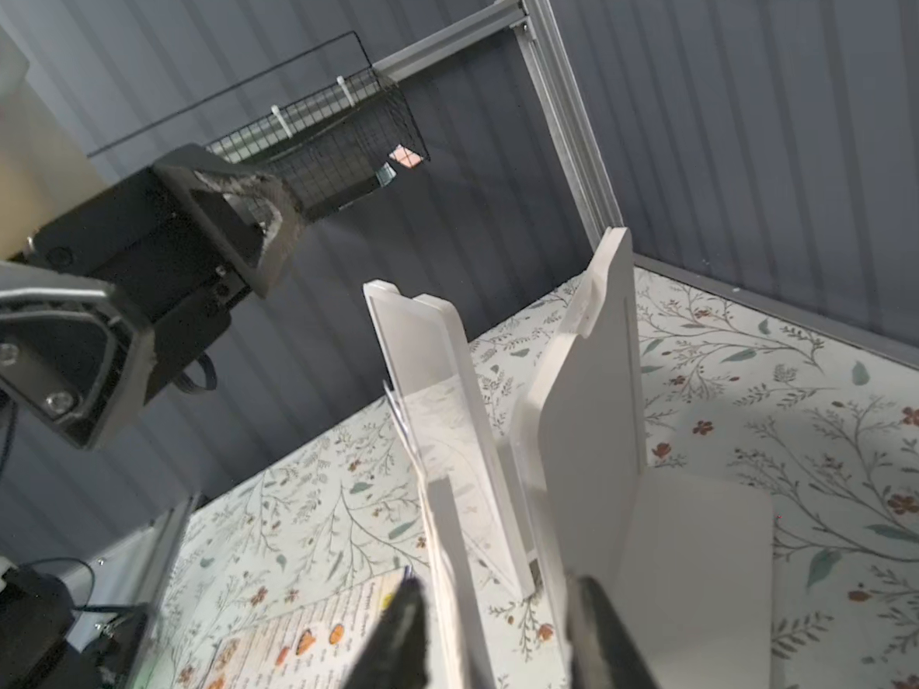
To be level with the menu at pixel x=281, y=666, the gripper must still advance 197 mm.
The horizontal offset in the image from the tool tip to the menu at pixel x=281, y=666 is 184 mm left.
